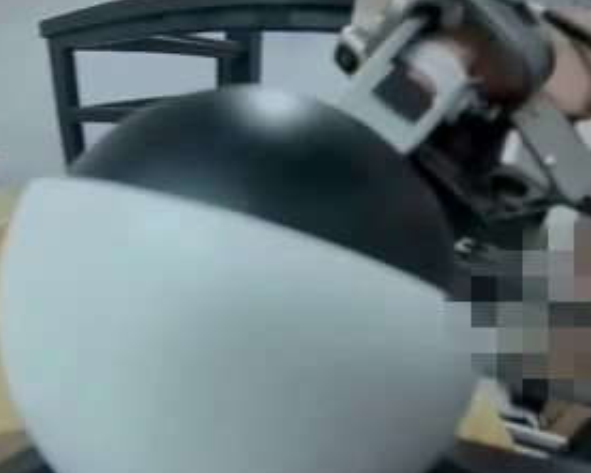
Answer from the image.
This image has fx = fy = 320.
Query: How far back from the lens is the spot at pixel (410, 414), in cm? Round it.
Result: roughly 8 cm
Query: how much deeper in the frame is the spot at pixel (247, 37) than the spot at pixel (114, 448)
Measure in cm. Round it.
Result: roughly 129 cm
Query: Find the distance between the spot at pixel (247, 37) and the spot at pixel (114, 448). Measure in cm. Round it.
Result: roughly 162 cm
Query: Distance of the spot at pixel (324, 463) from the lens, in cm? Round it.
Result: roughly 8 cm
